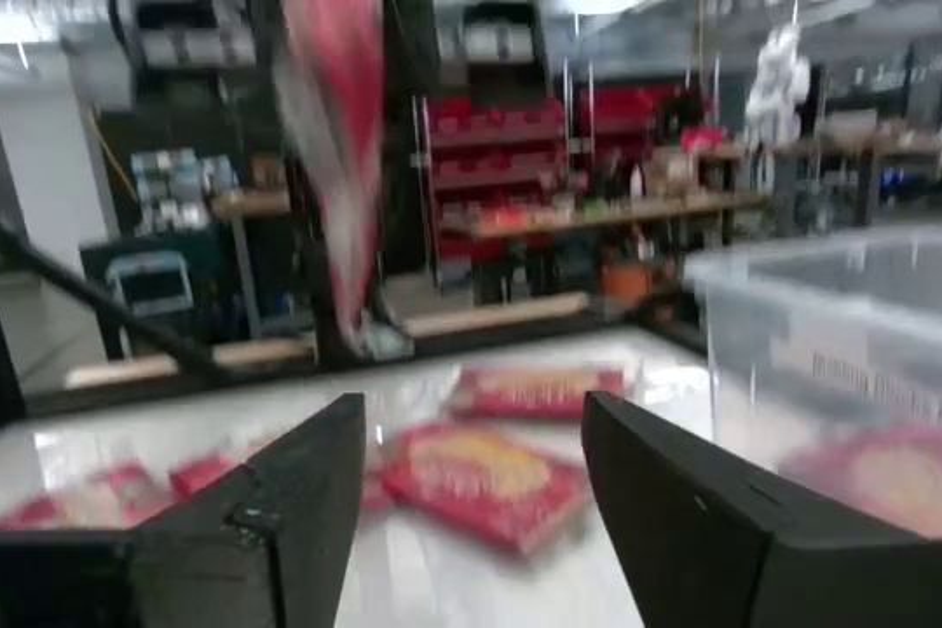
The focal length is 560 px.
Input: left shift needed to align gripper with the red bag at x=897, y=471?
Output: no
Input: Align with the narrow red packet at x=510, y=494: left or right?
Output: right
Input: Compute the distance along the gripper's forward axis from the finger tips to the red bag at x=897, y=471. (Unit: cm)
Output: 10.7 cm
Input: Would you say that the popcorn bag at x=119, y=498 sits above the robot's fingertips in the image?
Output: no
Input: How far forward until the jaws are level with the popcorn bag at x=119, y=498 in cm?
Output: 22.0 cm
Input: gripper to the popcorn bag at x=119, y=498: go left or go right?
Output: left
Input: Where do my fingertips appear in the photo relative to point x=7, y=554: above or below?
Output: above
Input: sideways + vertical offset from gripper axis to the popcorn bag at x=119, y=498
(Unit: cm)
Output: 21.7 cm left / 19.7 cm down
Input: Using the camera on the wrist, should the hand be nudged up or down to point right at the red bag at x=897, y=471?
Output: down
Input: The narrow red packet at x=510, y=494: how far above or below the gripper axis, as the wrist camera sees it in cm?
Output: 17.4 cm down
